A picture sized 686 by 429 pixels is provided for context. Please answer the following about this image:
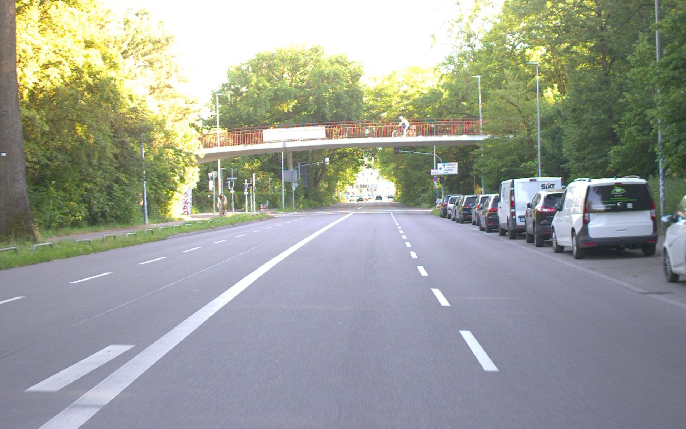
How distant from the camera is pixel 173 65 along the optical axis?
7970 cm

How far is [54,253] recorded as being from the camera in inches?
1197

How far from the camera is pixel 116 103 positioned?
157 feet

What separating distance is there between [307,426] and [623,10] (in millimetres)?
45145

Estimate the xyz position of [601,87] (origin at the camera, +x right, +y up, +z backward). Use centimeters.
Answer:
(1052, 492, -4942)

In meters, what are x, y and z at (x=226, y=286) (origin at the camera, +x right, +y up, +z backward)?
(-1.78, -1.19, -19.10)

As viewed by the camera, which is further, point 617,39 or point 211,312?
point 617,39

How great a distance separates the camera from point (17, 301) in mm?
17225

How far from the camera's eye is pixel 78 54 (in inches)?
1845

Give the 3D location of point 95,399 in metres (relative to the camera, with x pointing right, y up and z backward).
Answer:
(-1.81, -1.39, -9.05)

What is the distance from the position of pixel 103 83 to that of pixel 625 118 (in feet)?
68.4

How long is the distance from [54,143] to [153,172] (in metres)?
10.8

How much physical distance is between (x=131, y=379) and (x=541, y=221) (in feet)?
88.4

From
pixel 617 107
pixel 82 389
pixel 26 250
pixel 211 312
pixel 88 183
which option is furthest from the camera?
pixel 88 183

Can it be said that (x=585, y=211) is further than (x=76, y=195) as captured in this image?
No

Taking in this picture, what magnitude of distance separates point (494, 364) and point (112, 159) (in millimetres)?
46458

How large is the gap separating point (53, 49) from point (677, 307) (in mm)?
33968

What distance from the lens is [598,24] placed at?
1977 inches

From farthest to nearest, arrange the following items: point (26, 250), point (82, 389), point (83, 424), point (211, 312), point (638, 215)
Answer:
point (26, 250) → point (638, 215) → point (211, 312) → point (82, 389) → point (83, 424)

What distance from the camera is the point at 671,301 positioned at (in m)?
17.2

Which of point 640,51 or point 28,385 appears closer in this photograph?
point 28,385

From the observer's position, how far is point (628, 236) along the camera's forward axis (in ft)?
89.0

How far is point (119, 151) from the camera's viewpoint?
47.9 meters
